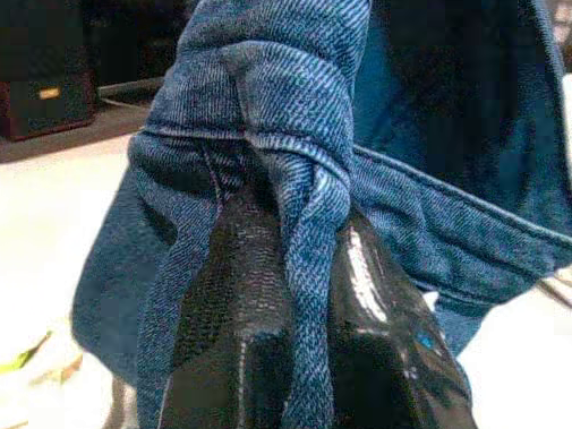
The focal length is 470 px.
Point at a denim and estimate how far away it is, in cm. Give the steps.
Pixel: (398, 95)
Edge pixels: (129, 168), (568, 168)
Size in the image = 568 - 129 = 439 px
Real size ≈ 12.4 cm
Distance from the camera = focal length × real size / size in the image = 470 × 12.4 / 439 = 13.3 cm
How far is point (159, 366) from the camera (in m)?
0.098
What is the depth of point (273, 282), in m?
0.061
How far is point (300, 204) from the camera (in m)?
0.067
